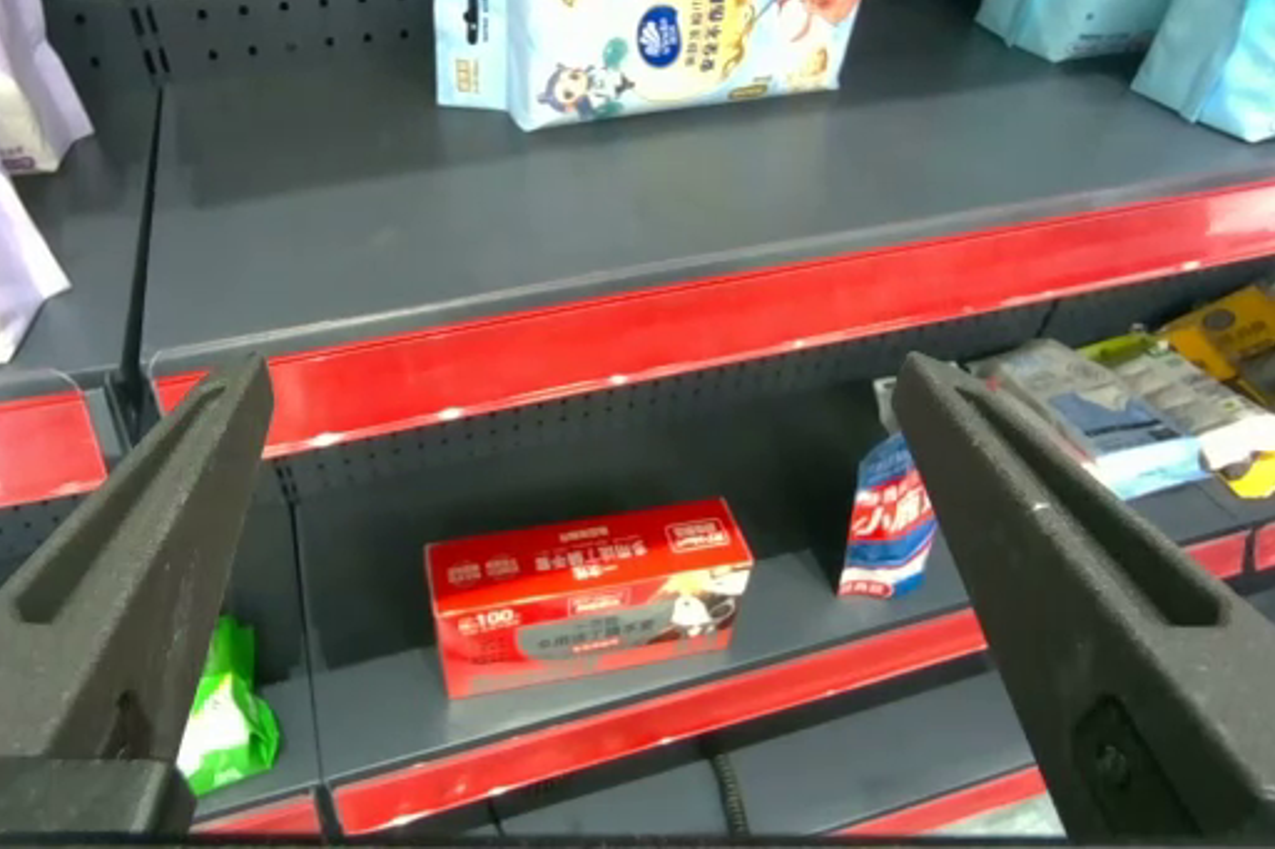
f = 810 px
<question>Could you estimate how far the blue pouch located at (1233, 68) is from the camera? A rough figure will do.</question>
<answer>The blue pouch located at (1233, 68) sits about 45 cm away.</answer>
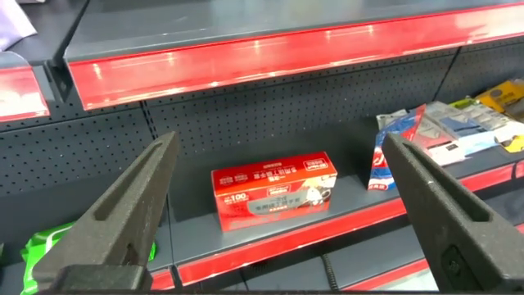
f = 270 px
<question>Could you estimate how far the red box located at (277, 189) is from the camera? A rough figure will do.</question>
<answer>The red box located at (277, 189) sits about 51 cm away.</answer>
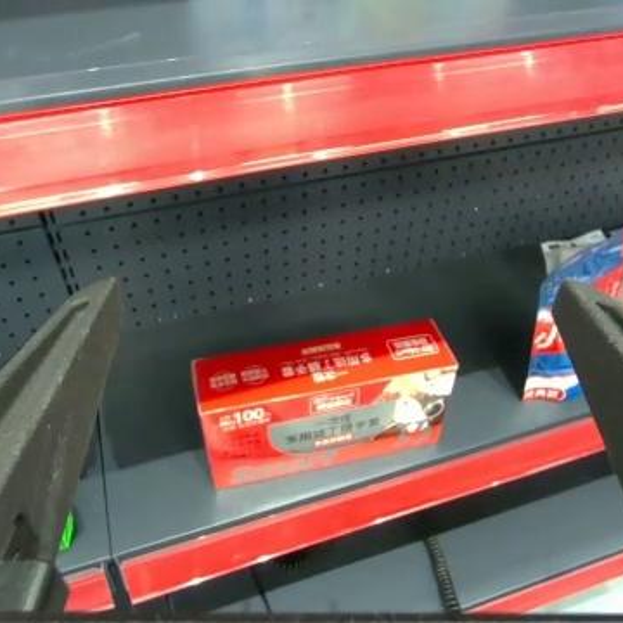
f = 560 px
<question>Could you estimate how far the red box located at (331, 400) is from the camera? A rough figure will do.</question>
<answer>The red box located at (331, 400) sits about 51 cm away.</answer>
